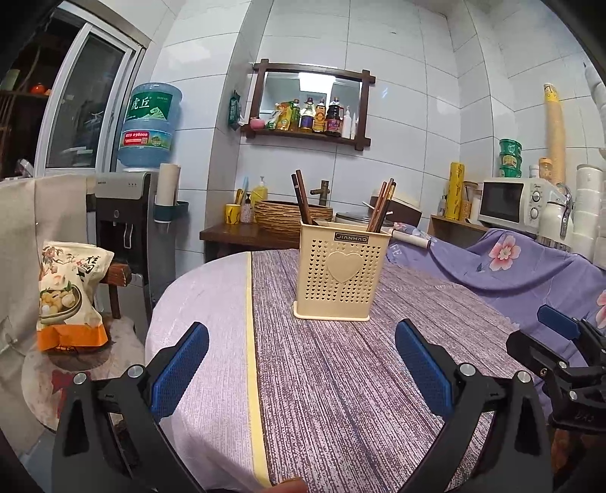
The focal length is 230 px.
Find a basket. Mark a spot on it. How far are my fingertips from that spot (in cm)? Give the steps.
Where the fingertips would meet: pixel (302, 316), depth ≈ 13.1 cm
Basket: pixel (341, 259), depth ≈ 34.9 cm
Ahead = object depth - fingertip depth = 34.9 - 13.1 = 21.8 cm
Right of the fingertips ≈ 6.0 cm
Down from the fingertips ≈ -2.9 cm
Straight-line distance = √(ahead² + right² + down²) = √(21.8² + 6.0² + (-2.9)²) = 22.8 cm
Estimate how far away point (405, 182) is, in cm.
133.4
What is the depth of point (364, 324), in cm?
37.4
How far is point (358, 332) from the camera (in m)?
0.347
